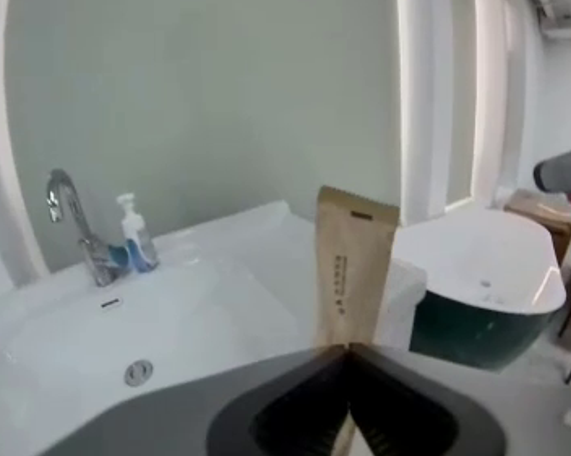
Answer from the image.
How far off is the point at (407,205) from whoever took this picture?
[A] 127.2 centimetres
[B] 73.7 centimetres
A
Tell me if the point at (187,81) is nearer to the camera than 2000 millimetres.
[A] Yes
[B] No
A
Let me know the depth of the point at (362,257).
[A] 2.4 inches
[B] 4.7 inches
B
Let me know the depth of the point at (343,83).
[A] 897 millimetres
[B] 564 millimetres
A
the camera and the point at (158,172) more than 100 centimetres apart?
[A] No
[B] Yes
A
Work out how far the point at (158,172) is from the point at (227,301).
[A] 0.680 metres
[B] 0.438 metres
B
